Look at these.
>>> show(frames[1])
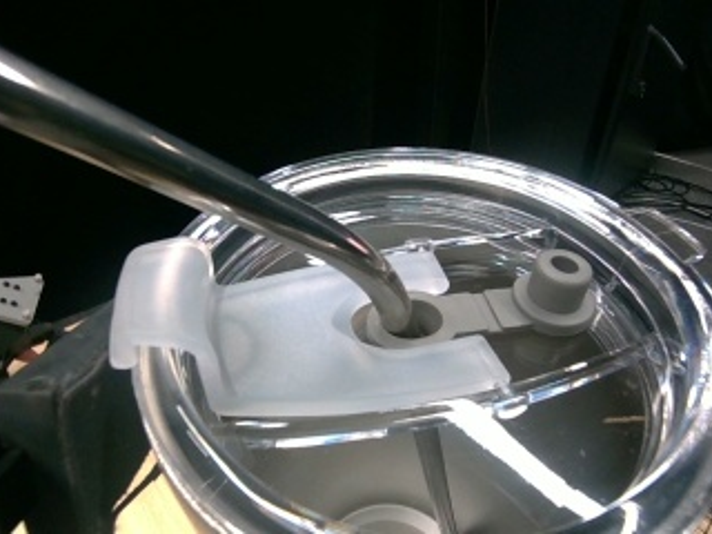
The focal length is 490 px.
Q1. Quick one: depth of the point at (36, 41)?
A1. ~3.1 ft

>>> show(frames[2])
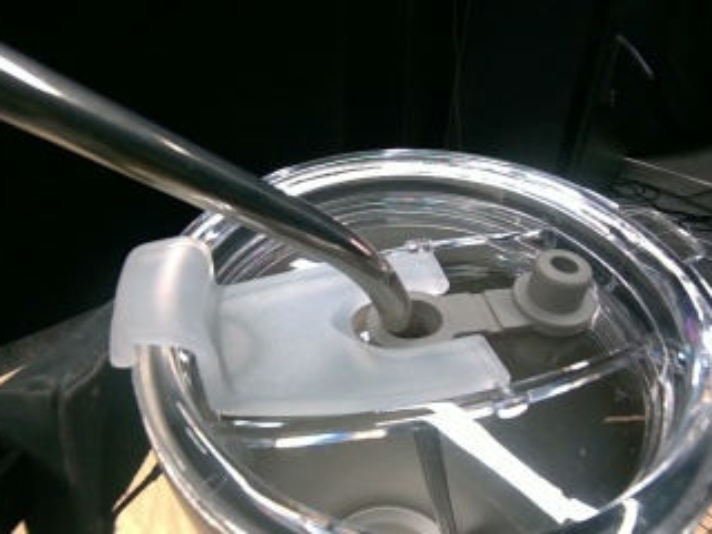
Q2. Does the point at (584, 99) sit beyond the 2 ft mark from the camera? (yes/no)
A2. yes

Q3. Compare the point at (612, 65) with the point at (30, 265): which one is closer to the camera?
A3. the point at (30, 265)

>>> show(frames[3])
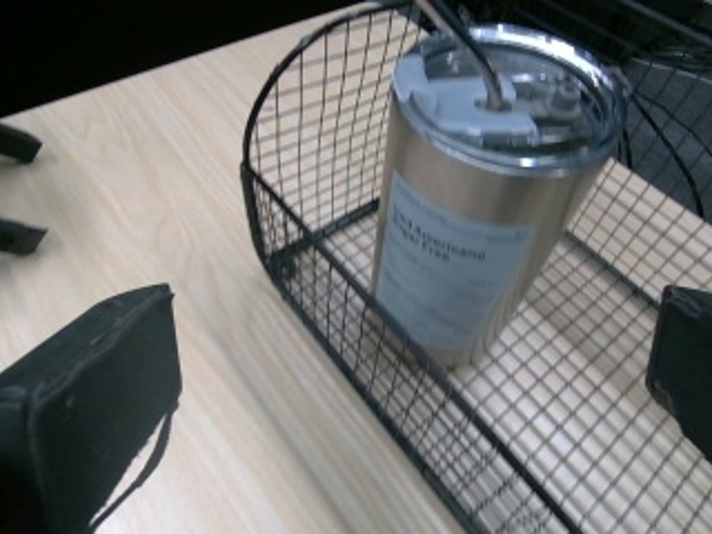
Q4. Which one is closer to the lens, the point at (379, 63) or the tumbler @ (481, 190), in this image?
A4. the tumbler @ (481, 190)

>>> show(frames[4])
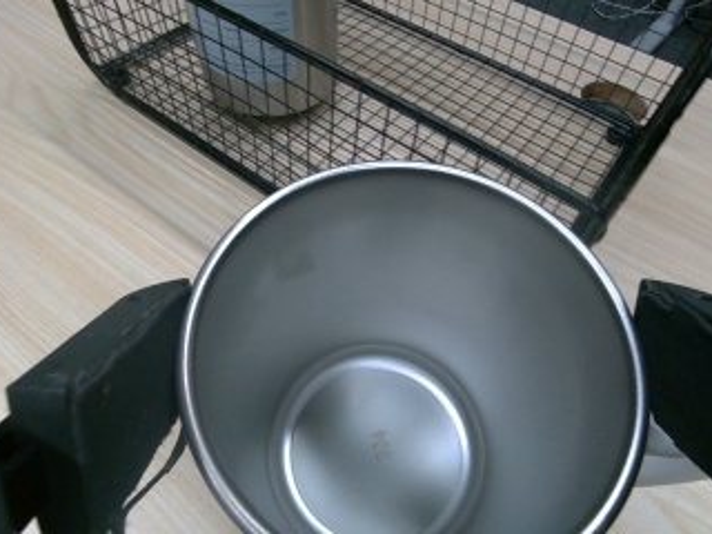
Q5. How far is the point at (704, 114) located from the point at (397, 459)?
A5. ~1.2 ft

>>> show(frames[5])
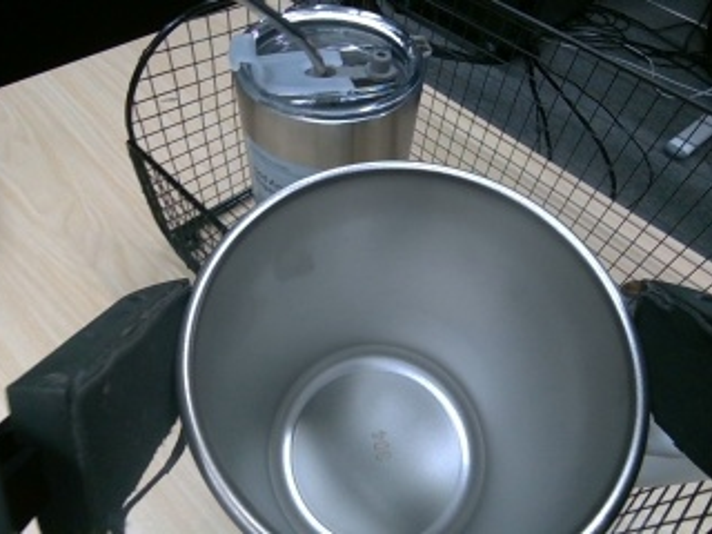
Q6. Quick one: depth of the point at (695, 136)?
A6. ~4.7 ft

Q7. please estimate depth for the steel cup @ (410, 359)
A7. ~0.4 ft

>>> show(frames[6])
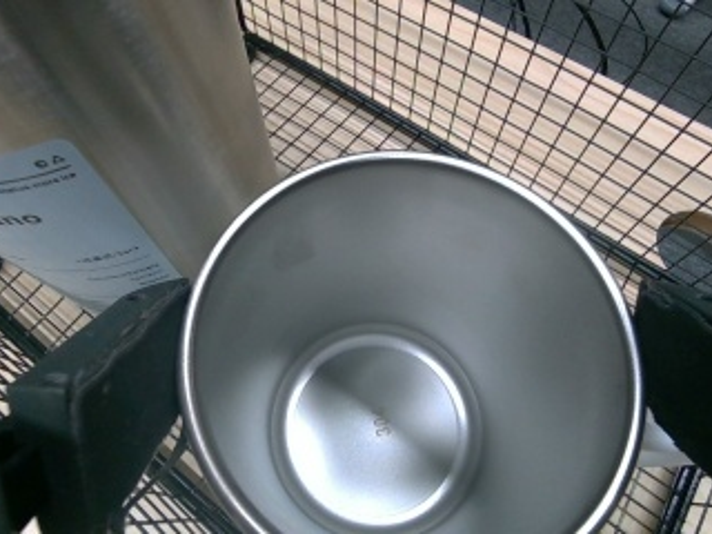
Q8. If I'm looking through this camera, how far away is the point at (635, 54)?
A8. ~3.8 ft

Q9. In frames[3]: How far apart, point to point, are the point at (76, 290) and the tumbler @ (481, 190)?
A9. ~0.9 ft

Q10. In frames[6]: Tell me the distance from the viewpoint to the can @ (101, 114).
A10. ~0.3 ft

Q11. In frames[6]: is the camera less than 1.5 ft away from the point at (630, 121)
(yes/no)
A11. yes

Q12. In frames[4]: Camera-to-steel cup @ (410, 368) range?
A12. ~0.4 ft

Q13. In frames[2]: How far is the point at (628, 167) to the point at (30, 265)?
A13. ~6.9 ft

